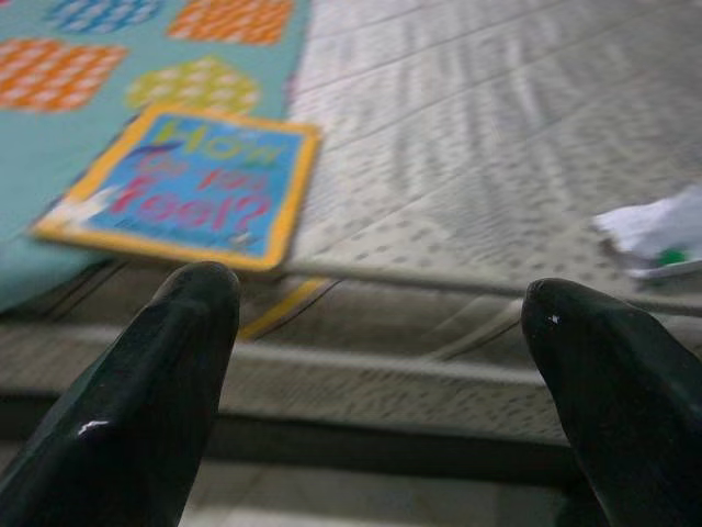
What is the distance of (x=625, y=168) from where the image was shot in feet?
1.387

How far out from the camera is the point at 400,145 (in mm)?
425

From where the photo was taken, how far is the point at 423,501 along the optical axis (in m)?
0.610

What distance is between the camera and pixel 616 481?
69 millimetres

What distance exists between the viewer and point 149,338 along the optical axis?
6.6 centimetres

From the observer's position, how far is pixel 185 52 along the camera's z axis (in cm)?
50.5

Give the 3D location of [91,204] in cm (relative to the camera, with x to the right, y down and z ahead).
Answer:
(-18.8, -4.5, 31.8)

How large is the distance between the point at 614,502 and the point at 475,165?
0.373m

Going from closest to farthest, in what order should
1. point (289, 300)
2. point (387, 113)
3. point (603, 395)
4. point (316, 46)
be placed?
point (603, 395) → point (289, 300) → point (387, 113) → point (316, 46)

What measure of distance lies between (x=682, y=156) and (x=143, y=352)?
1.758ft

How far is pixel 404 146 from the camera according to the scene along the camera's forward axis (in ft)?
1.392

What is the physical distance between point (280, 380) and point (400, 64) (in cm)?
39.2

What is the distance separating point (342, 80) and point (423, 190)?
19.8 centimetres

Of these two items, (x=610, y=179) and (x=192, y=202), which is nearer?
(x=192, y=202)

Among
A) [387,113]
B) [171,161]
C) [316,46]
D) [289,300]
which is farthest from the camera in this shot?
[316,46]

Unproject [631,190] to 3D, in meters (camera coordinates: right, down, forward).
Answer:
(0.253, -0.069, 0.401)

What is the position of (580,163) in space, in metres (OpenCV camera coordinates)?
(0.218, -0.099, 0.424)

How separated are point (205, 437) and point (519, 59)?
60.5 centimetres

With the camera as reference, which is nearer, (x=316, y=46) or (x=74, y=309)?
(x=74, y=309)

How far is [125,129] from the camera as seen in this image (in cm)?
38.9

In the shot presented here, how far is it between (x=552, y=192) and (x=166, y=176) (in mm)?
327

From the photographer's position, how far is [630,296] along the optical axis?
0.320 meters
